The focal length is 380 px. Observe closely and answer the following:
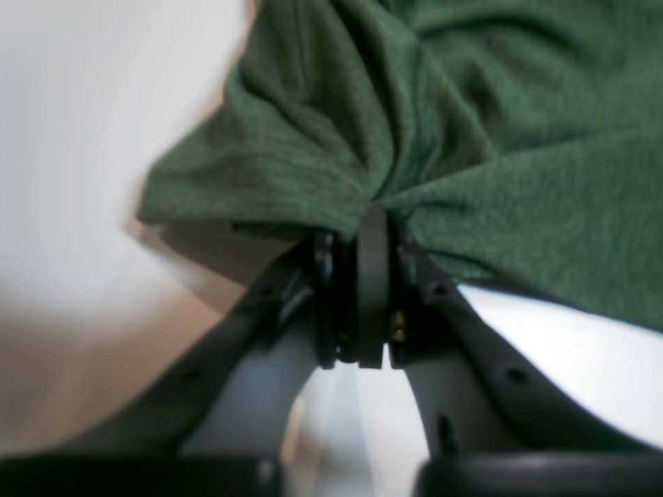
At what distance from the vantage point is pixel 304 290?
0.09m

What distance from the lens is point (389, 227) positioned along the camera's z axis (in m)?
0.11

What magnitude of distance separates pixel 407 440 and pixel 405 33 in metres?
0.15

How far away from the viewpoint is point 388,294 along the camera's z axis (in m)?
0.10

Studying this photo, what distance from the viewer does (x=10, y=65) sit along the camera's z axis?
0.17 m

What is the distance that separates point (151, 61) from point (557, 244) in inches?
7.25

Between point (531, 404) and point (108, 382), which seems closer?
point (531, 404)

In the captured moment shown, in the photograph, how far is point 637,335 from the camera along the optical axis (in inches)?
5.39

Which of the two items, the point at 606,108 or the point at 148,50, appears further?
the point at 148,50

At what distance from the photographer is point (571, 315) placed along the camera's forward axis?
0.463 feet

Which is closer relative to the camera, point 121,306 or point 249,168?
point 249,168

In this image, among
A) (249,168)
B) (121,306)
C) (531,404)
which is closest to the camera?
(531,404)

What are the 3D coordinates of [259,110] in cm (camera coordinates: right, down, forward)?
(-2.4, -4.6, 12.7)

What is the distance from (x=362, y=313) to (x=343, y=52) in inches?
3.47

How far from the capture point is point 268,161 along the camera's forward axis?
0.12 m

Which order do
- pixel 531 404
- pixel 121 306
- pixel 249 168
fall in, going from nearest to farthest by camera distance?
pixel 531 404
pixel 249 168
pixel 121 306

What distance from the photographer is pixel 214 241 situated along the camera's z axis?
150 mm

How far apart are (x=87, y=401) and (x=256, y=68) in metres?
0.13

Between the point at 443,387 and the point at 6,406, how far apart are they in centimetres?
15.3

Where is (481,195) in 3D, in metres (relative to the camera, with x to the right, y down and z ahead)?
(0.050, -0.018, 0.122)

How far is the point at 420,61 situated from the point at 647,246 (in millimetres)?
109

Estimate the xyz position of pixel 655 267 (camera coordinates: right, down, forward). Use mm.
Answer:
(123, 7, 133)

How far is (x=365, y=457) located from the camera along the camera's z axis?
134mm
